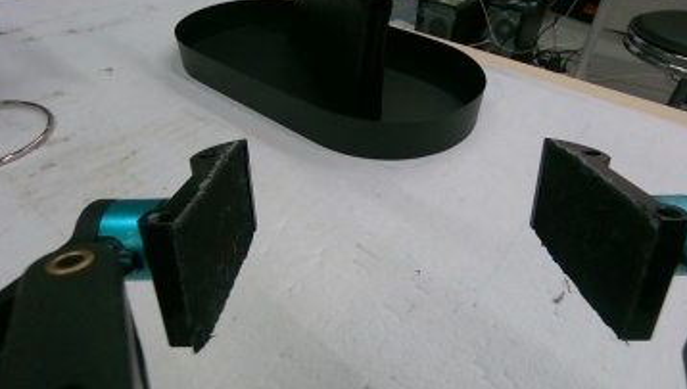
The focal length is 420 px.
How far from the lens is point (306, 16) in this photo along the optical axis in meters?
0.380

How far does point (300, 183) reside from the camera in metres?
0.263

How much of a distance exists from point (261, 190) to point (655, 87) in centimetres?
212.6

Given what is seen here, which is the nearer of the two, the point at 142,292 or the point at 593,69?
the point at 142,292

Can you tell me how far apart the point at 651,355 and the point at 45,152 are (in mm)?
364

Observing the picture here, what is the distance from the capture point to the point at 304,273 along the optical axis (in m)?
0.209

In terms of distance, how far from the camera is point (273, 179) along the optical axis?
265 mm

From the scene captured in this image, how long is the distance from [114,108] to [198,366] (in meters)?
0.240

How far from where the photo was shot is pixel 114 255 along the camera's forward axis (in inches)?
2.74

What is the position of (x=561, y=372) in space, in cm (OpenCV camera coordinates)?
(9.1, 7.4, 17.0)

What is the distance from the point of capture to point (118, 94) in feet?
1.139

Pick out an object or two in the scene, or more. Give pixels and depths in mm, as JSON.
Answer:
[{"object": "tray", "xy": [425, 127], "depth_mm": 266}]

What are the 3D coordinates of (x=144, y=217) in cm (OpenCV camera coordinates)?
(-3.6, 0.4, 7.7)

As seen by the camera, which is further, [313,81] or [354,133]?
[313,81]

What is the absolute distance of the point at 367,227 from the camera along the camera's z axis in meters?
0.234

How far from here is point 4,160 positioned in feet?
0.905

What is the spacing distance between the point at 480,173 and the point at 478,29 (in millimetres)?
1589

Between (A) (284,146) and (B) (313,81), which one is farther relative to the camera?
(B) (313,81)
